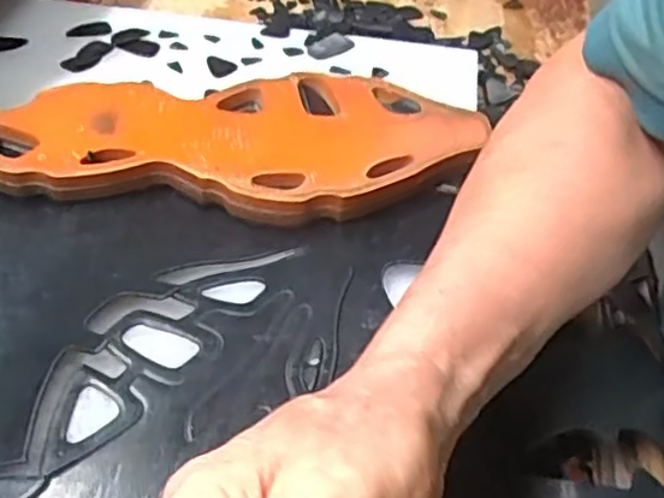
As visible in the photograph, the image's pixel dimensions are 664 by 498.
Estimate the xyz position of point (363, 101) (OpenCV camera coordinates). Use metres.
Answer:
(0.021, -0.098, 0.492)

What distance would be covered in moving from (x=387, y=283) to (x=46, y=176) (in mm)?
212

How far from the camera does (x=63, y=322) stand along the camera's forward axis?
1.235 ft

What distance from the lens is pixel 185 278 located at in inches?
16.00

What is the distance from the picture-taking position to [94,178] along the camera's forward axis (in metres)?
0.43

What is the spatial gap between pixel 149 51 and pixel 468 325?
1.292 feet

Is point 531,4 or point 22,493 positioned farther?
point 531,4

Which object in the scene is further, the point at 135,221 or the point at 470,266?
the point at 135,221

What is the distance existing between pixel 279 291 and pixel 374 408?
0.18 m

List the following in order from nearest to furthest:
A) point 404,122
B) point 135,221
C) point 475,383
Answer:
point 475,383 < point 135,221 < point 404,122

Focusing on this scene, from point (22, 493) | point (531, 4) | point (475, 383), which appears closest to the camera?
point (475, 383)

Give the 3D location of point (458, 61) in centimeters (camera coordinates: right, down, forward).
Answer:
(10.0, -14.8, 59.2)

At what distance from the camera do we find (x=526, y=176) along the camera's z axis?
1.074 feet

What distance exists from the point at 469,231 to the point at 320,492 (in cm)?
14.6

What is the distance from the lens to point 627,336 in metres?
0.42

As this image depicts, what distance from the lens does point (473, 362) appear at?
0.27m

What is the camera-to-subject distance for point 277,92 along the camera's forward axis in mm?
488

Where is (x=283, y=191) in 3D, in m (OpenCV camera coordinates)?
(-0.029, -0.034, 0.431)

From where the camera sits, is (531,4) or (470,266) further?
(531,4)

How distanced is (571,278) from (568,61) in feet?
0.39

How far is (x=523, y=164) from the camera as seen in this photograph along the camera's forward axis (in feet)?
1.10

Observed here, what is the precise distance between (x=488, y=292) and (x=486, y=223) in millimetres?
36

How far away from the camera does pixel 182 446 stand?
33.8cm
